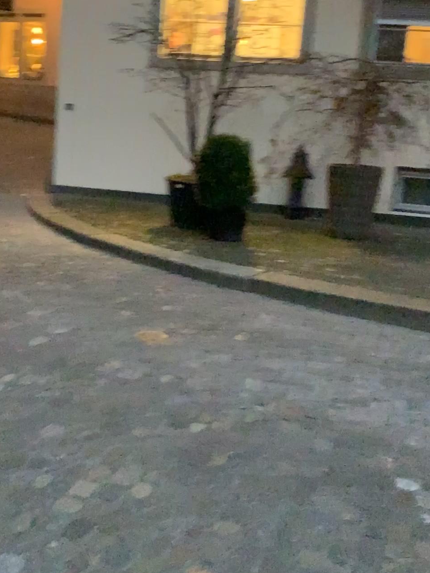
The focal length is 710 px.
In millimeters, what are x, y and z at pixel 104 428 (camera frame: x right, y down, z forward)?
(-441, 568, 2849)

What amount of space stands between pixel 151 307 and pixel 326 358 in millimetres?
1237

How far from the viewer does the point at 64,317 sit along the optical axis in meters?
4.20

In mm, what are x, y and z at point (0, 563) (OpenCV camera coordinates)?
(-593, 764, 1971)

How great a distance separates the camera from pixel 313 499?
249 cm

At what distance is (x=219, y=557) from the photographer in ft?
6.90

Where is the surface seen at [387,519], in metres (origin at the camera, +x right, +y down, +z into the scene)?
(0.57, 0.77, 2.41)

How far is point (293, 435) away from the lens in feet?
9.76

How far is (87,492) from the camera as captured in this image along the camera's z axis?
93.6 inches

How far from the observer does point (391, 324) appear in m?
4.97

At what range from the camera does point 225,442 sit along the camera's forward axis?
285 cm

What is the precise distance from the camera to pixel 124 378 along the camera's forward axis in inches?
133

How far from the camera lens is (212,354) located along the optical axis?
382 centimetres
